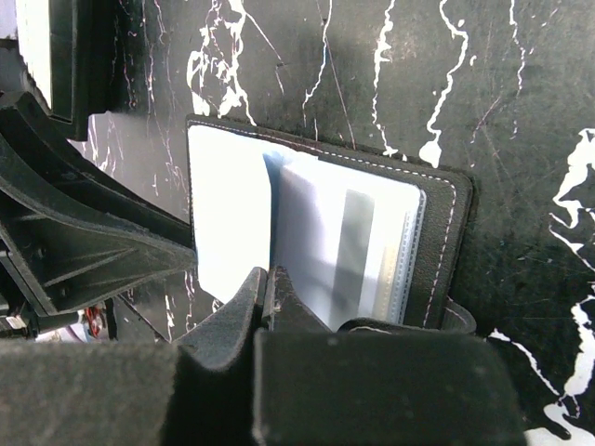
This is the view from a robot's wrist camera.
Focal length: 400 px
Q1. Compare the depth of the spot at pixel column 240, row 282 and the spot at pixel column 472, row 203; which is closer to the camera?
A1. spot at pixel column 472, row 203

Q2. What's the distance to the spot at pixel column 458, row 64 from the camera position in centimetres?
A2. 11

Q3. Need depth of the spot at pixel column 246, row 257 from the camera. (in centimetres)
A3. 20

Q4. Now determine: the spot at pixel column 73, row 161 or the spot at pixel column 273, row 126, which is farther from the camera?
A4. spot at pixel column 73, row 161

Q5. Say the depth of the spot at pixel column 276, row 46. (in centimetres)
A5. 17

